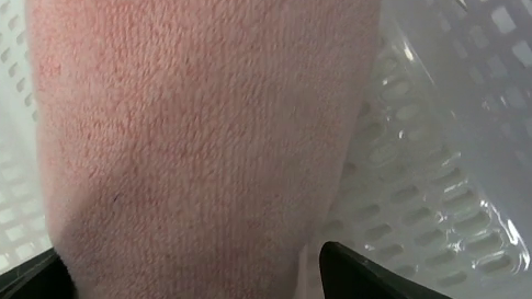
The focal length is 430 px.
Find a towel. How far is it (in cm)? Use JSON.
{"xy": [202, 57], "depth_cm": 9.0}
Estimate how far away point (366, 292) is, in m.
0.111
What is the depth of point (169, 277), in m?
0.104
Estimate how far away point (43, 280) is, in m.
0.115
